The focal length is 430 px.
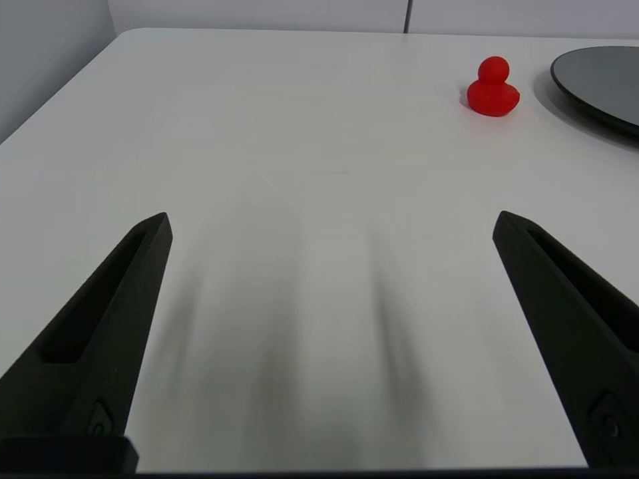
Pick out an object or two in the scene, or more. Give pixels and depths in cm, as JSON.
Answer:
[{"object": "duck", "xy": [493, 87], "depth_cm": 38.9}]

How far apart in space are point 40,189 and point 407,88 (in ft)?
1.131

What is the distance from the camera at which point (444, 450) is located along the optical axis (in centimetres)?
17.5

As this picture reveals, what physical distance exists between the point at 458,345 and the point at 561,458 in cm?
6.1

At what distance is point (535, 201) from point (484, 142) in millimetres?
82

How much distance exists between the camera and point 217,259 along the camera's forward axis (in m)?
0.252

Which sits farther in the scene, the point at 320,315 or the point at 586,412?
the point at 320,315

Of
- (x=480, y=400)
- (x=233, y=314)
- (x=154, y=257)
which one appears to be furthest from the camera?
(x=233, y=314)

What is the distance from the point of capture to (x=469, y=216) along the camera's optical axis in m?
0.289

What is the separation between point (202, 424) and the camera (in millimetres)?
179

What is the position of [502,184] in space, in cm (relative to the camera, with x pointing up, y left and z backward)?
(4.0, -13.4, -31.9)

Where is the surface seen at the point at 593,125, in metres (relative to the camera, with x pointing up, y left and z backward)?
(0.103, -0.246, -0.393)

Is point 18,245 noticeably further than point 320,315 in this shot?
Yes

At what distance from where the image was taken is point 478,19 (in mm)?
571

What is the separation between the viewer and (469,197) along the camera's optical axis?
12.01 inches

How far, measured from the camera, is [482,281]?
0.806ft

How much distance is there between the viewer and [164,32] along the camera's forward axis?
1.840 ft

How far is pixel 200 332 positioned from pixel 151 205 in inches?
4.54
